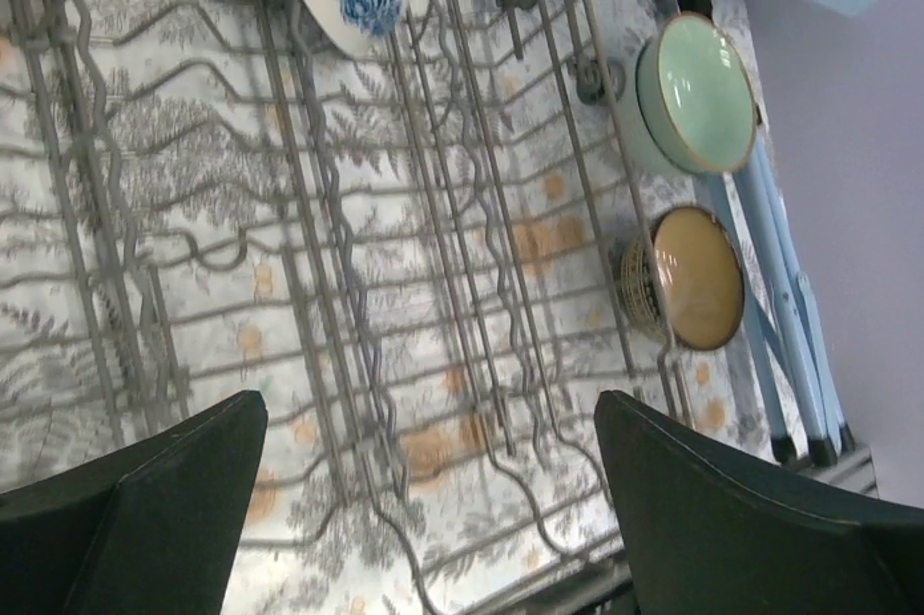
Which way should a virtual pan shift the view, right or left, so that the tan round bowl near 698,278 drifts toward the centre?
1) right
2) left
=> 1
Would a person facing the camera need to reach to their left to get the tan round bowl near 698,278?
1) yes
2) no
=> 1
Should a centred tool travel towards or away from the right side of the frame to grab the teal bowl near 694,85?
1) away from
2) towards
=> 2
